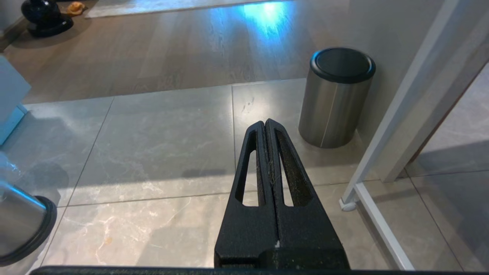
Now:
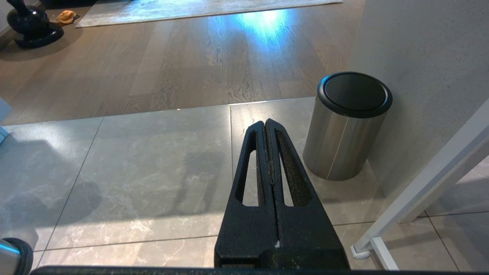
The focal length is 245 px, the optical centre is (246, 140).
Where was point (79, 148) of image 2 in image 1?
[93, 123]
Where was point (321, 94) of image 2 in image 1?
[313, 65]
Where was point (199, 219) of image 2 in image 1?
[204, 181]
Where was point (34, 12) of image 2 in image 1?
[46, 3]
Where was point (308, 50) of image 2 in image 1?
[304, 37]
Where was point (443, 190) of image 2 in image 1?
[418, 145]
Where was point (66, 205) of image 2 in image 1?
[83, 170]
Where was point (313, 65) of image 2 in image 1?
[309, 50]
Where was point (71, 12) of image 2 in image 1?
[80, 4]
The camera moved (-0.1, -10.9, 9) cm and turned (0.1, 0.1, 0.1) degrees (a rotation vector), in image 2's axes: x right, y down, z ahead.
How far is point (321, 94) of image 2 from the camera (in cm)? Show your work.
Same point in image 1: (313, 65)
Lens distortion: small
Without the rotation = (313, 65) rotated by (-0.1, -0.1, -0.1) degrees = (312, 65)
Parallax in y = 65 - 94 = -29 px
Pixels from centre = 65 - 140 = -75 px
Depth = (focal length · move down - pixels from centre · move ahead) / parallax = (245 · (-10.9) - (-75) · 9) / (-29) = (-2670.5 - (-675)) / (-29) = -1995.5 / (-29) = 68.8 cm
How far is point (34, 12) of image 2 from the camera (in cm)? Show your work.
Same point in image 1: (46, 3)
Lens distortion: too large to triangulate
Estimated depth ≈ 157.8 cm
